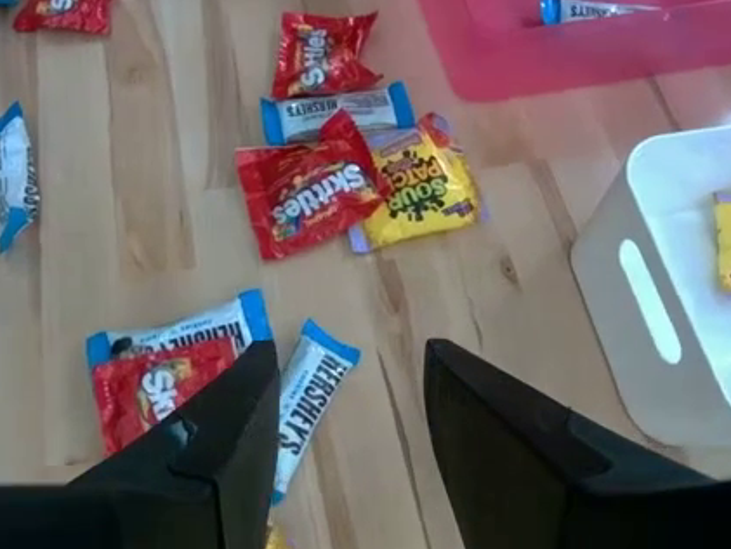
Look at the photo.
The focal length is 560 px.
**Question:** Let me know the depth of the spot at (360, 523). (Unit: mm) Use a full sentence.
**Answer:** From the viewpoint of this photo, the spot at (360, 523) is 267 millimetres away.

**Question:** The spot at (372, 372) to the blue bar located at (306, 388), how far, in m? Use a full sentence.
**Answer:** The real-world distance between the spot at (372, 372) and the blue bar located at (306, 388) is approximately 0.040 metres.

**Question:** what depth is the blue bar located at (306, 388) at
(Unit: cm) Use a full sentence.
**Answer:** In this image, the depth of the blue bar located at (306, 388) is roughly 27.2 centimetres.

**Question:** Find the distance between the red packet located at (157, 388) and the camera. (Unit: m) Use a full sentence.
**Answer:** In camera coordinates, the red packet located at (157, 388) has a depth of 0.266 metres.

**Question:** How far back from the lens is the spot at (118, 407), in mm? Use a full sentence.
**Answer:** The spot at (118, 407) is at a depth of 264 millimetres.

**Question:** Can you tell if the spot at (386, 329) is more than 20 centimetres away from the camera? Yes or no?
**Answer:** yes

